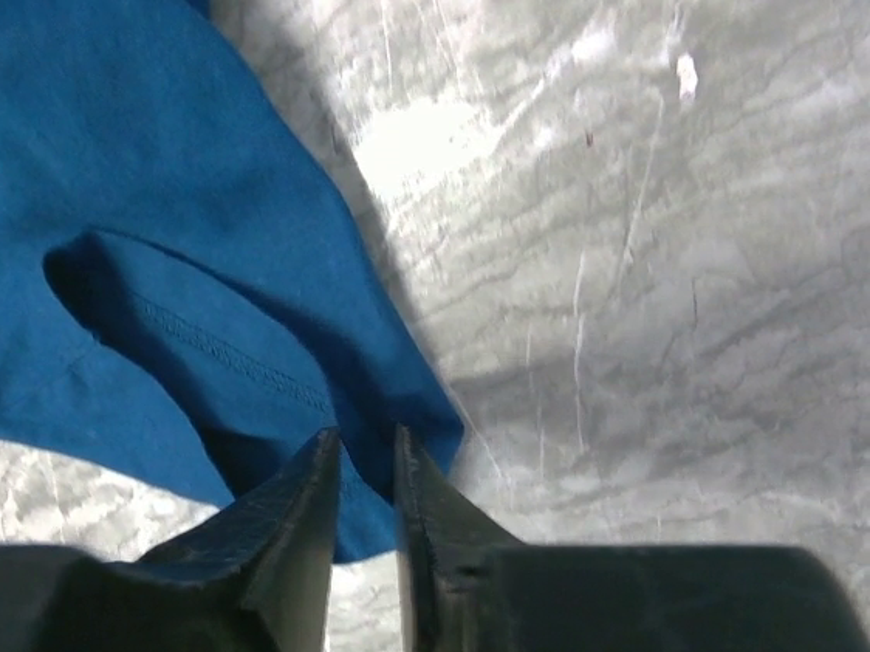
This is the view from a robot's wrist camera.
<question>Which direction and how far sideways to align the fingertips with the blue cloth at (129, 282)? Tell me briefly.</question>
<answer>Looks like 72 millimeters to the left.</answer>
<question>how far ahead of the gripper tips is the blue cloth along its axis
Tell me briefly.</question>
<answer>53 millimeters.</answer>
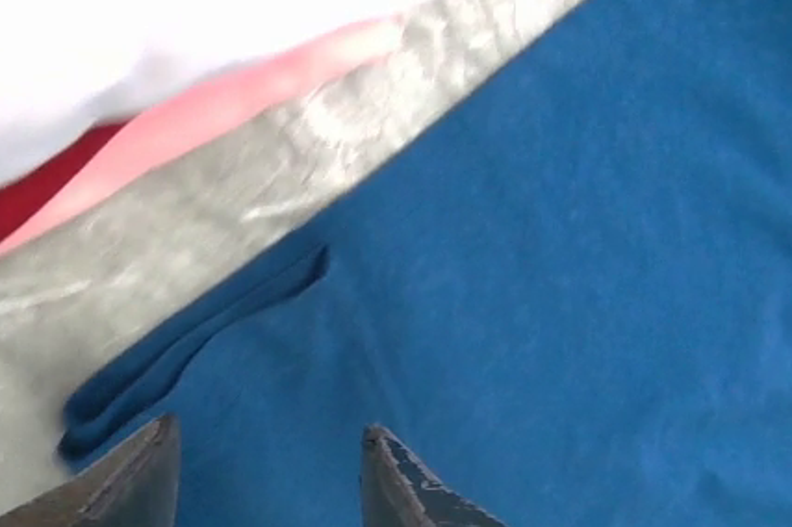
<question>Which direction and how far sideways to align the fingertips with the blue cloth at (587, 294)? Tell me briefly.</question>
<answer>Looks like 114 millimeters to the right.</answer>
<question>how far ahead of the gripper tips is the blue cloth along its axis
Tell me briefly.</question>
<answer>112 millimeters.</answer>
